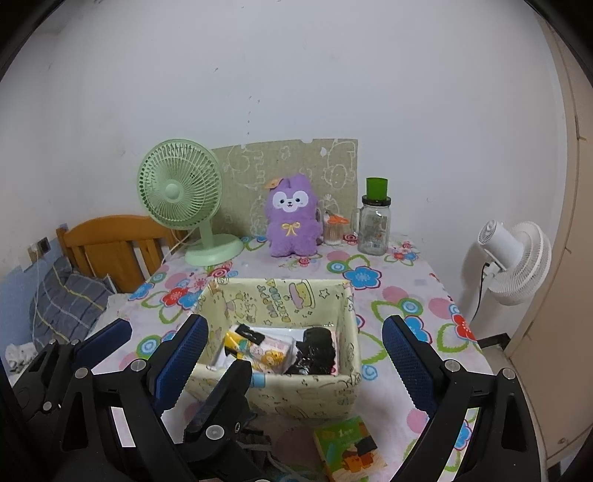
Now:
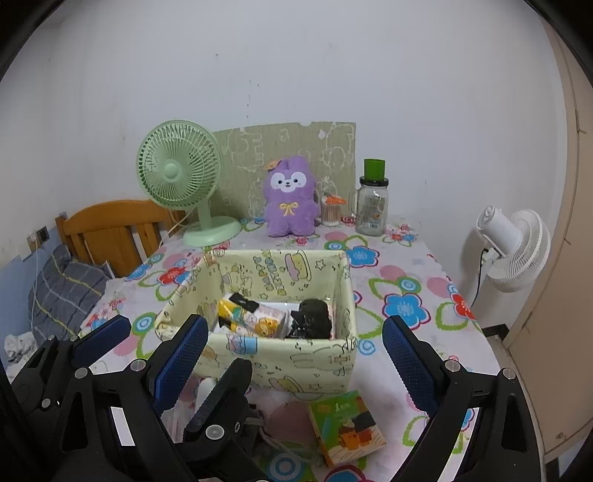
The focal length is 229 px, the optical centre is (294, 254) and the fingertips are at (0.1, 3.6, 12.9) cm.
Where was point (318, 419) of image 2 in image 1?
[323, 445]
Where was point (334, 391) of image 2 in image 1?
[338, 416]
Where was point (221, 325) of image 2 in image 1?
[227, 354]
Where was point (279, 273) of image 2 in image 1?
[283, 301]
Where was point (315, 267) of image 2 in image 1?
[318, 296]
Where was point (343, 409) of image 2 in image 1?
[347, 434]
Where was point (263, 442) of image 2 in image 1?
[270, 466]
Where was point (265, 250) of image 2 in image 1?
[269, 279]
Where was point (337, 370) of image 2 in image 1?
[341, 400]
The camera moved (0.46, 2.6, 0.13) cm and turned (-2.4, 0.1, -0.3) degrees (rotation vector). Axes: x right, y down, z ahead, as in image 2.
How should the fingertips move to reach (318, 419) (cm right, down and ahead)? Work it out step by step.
Match in image 1: (323, 445)
Lens distortion: too large to triangulate
Depth ≈ 17.0 cm
Right of the camera ≈ 2.2 cm
Down from the camera ≈ 15.3 cm
From the fingertips = (right, down, depth) − fingertips = (2.2, 15.3, 17.0) − (0.1, 3.6, 12.9) = (2.1, 11.7, 4.1) cm
Would closing now pinch that exact spot? no
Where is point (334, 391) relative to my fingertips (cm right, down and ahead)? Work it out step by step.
Match in image 1: (338, 416)
Lens distortion: too large to triangulate
Depth ≈ 20.8 cm
Right of the camera ≈ 4.2 cm
Down from the camera ≈ 14.5 cm
From the fingertips = (right, down, depth) − fingertips = (4.2, 14.5, 20.8) − (0.1, 3.6, 12.9) = (4.1, 10.9, 7.9) cm
Would closing now pinch that exact spot? no
